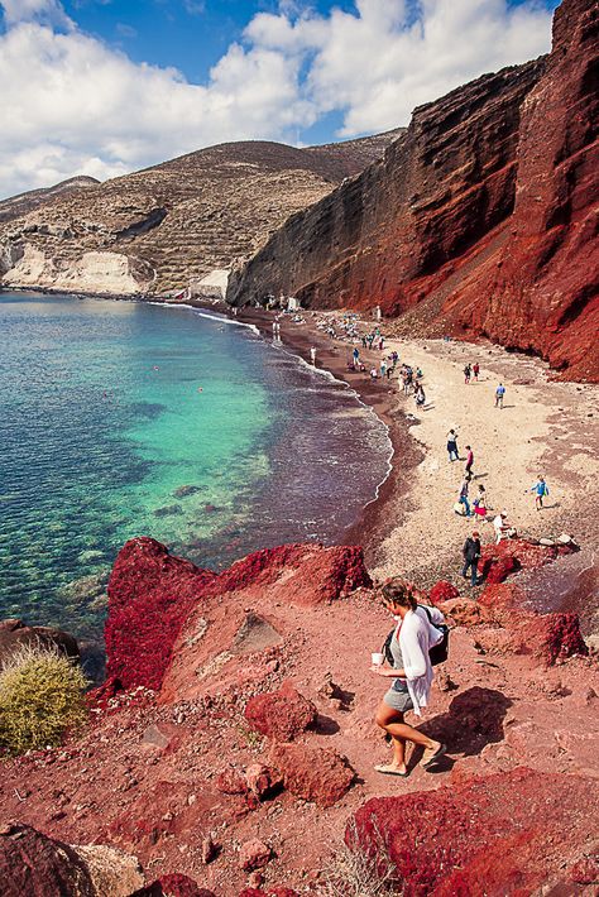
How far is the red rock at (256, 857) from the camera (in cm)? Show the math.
Edge pixels: (238, 855), (274, 855)
Real size: about 28.4 cm
Apparent size = 274 - 238 = 36 px
Focal length: about 570 px
Distance from the camera = focal length * real size / apparent size = 570 * 28.4 / 36 = 449.7 cm
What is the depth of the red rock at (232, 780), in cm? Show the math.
Edge pixels: (216, 783), (247, 783)
Real size: about 28.6 cm
Apparent size = 247 - 216 = 31 px
Distance from the camera = focal length * real size / apparent size = 570 * 28.6 / 31 = 525.9 cm
